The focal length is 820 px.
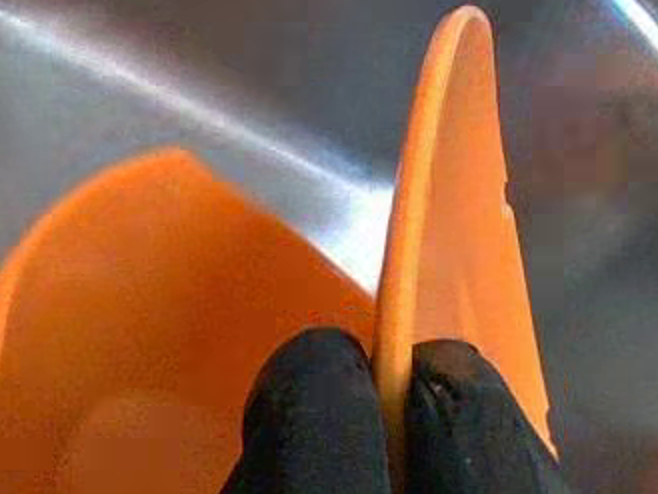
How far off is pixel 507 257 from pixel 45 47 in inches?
7.00

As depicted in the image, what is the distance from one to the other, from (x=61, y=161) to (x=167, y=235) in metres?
0.100

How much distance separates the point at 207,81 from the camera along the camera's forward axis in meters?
0.326

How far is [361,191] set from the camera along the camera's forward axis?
37.6cm

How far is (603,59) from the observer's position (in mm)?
341

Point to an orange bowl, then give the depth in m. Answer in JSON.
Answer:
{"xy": [99, 471], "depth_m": 0.184}

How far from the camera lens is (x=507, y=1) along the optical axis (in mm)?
323

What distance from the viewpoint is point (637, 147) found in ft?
1.144

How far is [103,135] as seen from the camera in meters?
0.301

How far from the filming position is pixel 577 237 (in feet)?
1.199

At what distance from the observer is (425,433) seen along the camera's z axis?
75 mm

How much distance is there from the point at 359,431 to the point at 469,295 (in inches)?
4.91

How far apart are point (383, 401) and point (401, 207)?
0.088 ft

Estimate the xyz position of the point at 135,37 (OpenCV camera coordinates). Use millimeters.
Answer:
(-71, -76, 303)

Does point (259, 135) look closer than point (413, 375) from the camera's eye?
No

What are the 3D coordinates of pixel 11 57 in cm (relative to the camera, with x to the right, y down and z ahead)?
(-10.7, -6.3, 27.6)
